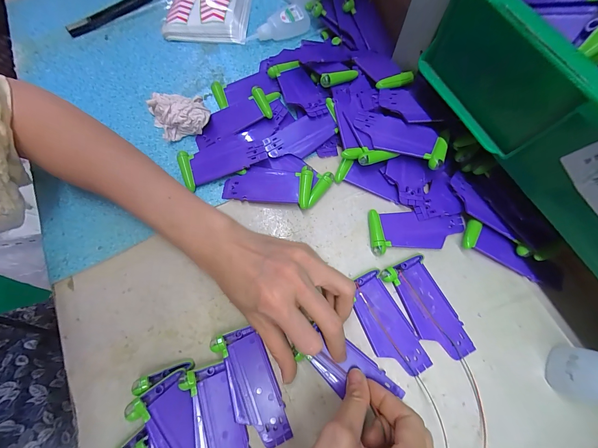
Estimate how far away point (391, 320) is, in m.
0.225
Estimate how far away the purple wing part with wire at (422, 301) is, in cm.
22.9
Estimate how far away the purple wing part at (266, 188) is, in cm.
26.6
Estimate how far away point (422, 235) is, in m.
0.246
